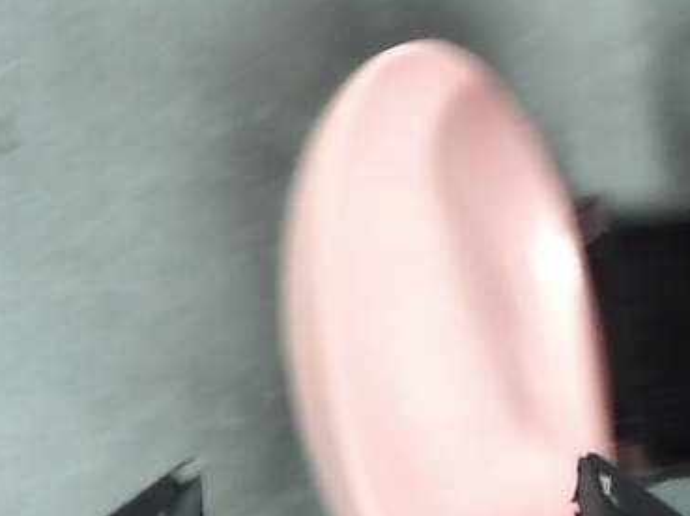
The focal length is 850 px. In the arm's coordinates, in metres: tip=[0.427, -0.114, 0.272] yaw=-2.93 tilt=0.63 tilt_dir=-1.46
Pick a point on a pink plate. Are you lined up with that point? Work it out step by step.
Pink plate: pixel (434, 344)
Where the gripper would land if it went straight down: (376, 498)
Error right in the picture ~ 0.025 m
Error up in the picture ~ 0.055 m
Picture right, in the arm's axes = (cos(yaw), sin(yaw)) = (cos(-2.93), sin(-2.93)) = (-0.978, -0.210)
Picture up, in the arm's axes = (-sin(yaw), cos(yaw)) = (0.210, -0.978)
Move = error right * picture right + error up * picture up = 0.025 * (-0.978, -0.210) + 0.055 * (0.210, -0.978) = (-0.013, -0.059) m
Target = tip + move = (0.427, -0.114) + (-0.013, -0.059) = (0.414, -0.173) m
Distance to move = sqrt((-0.013)**2 + (-0.059)**2) = 0.060 m
Lined up (within 0.02 m)? 0.060 >= 0.02, so no
